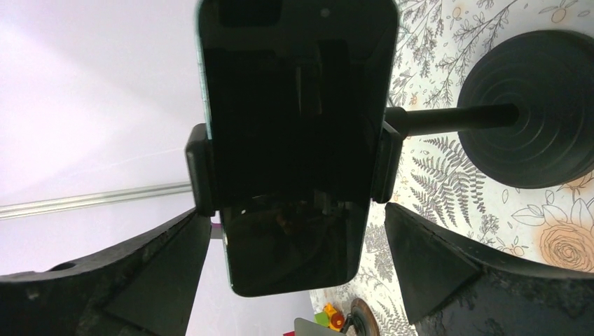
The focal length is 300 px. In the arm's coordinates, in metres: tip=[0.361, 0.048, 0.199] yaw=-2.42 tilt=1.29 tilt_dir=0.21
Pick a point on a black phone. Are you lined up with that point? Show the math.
Black phone: pixel (298, 54)
Where the gripper would land if lowered vertically: (555, 165)
Offset right in the picture ≈ 0.023 m, ignoring height (the point only appears left of the landing spot because of the viewpoint)
Offset up in the picture ≈ 0.072 m
Picture right, in the arm's axes = (cos(yaw), sin(yaw)) = (cos(-2.42), sin(-2.42)) = (-0.751, -0.661)
Picture up, in the arm's axes = (-sin(yaw), cos(yaw)) = (0.661, -0.751)
Move = offset right * picture right + offset up * picture up = 0.023 * (-0.751, -0.661) + 0.072 * (0.661, -0.751) = (0.030, -0.069) m
New position = tip + move = (0.361, 0.048) + (0.030, -0.069) = (0.391, -0.021) m
Distance to move = sqrt(0.030^2 + (-0.069)^2) = 0.075 m
Lined up (within 0.02 m)? 0.075 >= 0.02, so no
